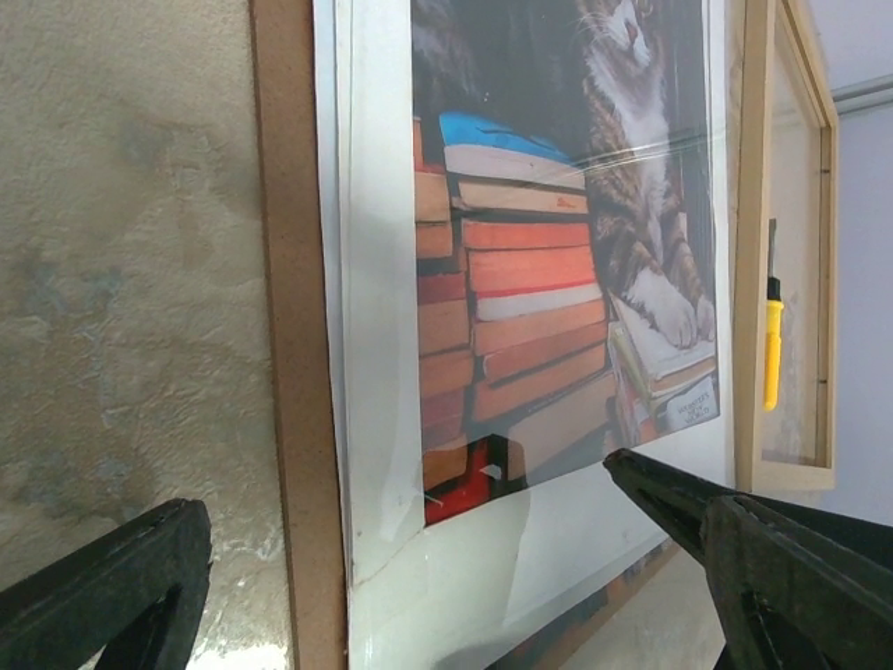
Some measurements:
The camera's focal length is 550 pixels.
1. How far are you from the yellow-handled flat-blade screwdriver at pixel 773,292? Measure from the fingertips. No need to be exact.
0.39 meters.
